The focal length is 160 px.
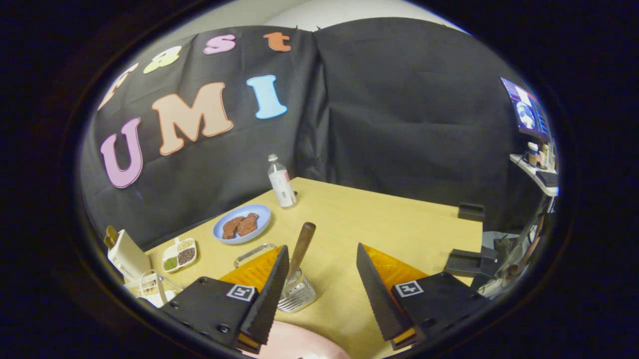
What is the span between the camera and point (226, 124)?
2.135ft

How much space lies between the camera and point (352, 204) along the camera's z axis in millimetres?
493

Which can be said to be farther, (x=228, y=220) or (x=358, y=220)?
(x=228, y=220)

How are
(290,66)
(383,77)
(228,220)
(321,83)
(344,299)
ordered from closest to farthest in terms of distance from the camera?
(344,299) → (228,220) → (383,77) → (290,66) → (321,83)

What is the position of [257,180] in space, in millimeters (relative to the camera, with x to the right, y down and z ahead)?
(-347, -33, 813)

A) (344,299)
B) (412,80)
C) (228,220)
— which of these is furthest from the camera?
(412,80)

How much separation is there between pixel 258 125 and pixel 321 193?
54.7 cm

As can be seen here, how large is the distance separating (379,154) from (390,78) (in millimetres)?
543

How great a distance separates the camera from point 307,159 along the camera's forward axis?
101.5 cm

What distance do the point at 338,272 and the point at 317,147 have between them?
0.91 meters

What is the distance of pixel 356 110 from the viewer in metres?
0.89

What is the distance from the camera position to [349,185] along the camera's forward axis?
1.21 m

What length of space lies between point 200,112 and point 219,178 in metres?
0.40

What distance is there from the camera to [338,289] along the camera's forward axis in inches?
8.68

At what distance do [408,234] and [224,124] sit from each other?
0.89 metres

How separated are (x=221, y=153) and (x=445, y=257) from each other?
0.92 m

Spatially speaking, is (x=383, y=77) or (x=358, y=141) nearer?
(x=383, y=77)

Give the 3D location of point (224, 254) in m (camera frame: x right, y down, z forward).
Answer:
(-0.268, 0.211, 0.347)

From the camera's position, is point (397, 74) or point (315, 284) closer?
point (315, 284)

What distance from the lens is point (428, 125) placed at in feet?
2.19

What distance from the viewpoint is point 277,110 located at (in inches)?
31.99

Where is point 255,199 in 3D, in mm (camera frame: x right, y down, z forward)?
(-306, 70, 691)

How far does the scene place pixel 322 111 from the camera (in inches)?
39.50
